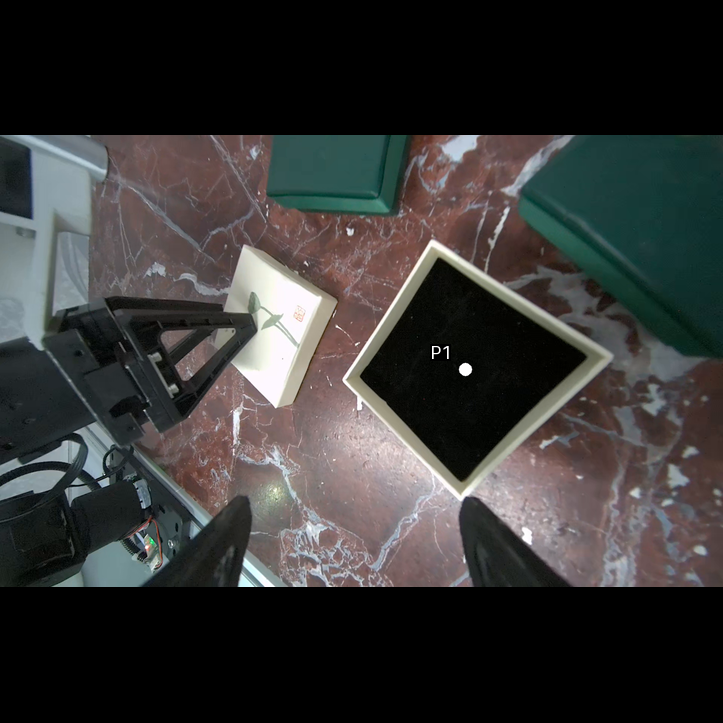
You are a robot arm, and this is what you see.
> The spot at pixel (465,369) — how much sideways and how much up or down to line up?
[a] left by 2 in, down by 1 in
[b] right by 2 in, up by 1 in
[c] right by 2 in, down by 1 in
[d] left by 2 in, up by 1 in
b
